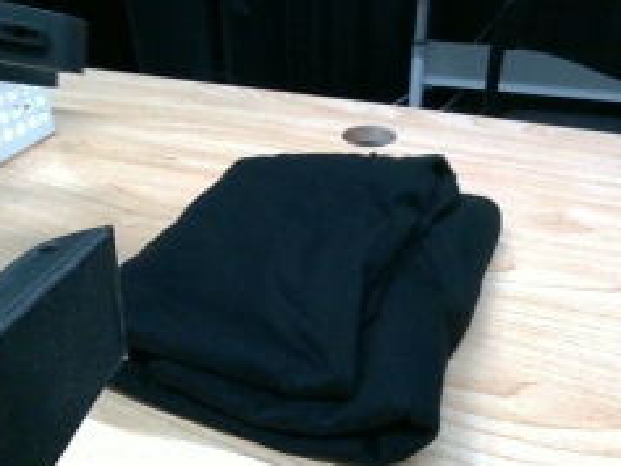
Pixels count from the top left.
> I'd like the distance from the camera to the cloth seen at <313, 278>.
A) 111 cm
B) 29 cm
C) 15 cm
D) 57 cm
B)
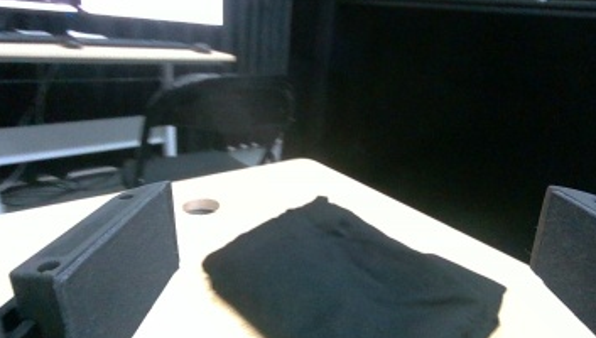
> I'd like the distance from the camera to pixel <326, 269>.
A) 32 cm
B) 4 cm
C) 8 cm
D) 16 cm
A)
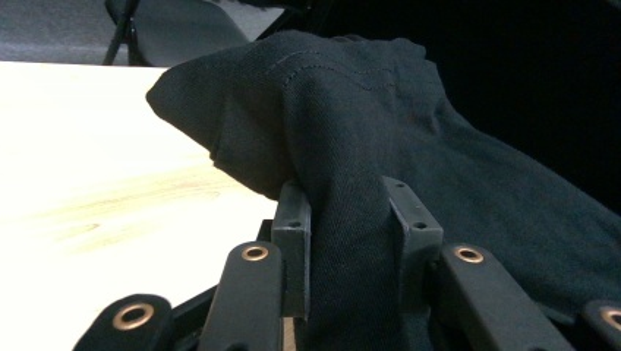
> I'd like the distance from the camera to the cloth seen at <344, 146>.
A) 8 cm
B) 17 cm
A)
